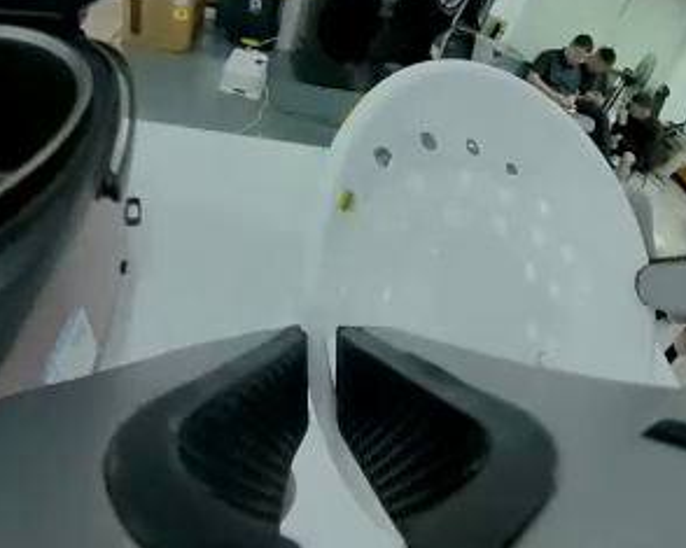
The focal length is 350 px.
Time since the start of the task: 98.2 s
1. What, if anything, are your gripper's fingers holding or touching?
The rim of a white basket with holes
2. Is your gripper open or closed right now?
My gripper is nearly closed, with only a narrow gap between the fingers.
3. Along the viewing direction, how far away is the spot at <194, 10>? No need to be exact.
1.7 meters
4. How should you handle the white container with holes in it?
Grip its rim firmly and keep it level
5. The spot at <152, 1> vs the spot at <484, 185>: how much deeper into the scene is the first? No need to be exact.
1.3 meters
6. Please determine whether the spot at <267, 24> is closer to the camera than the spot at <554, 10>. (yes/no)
yes
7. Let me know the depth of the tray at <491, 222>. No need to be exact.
0.2 meters
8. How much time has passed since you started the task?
98.2 seconds
